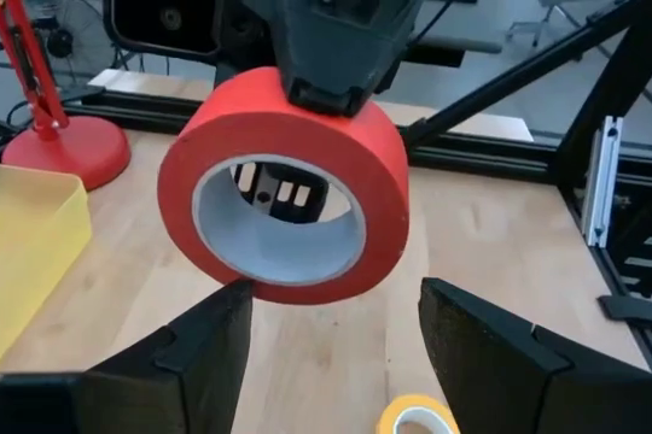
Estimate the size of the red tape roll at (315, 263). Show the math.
True size ≈ 5.5 cm
Edge pixels: (171, 149), (407, 233)
Size in pixels = √((407 - 171)² + (233 - 149)²) = 251 px
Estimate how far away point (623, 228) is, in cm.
54.4
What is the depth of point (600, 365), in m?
0.060
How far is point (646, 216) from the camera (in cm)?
52.1
